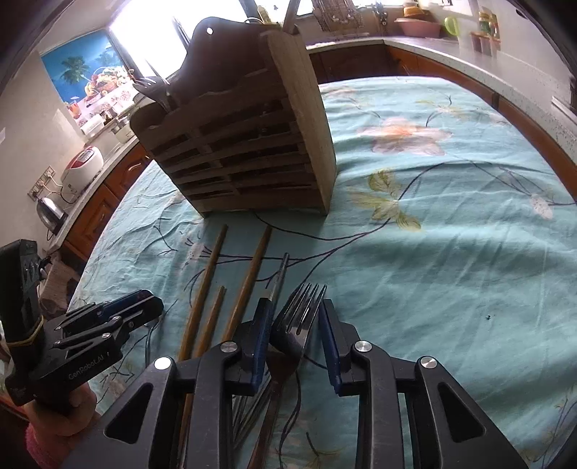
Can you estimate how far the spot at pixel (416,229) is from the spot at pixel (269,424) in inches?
approximately 6.1 inches

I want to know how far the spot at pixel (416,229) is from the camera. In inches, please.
approximately 5.4 inches

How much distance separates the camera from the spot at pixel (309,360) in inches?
approximately 4.5 inches

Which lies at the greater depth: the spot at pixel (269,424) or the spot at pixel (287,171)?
the spot at pixel (287,171)

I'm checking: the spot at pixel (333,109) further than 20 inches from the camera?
nope

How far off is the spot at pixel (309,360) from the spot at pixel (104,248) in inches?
approximately 16.5 inches

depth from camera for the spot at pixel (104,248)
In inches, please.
approximately 12.1 inches

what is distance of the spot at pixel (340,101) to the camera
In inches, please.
approximately 11.6 inches

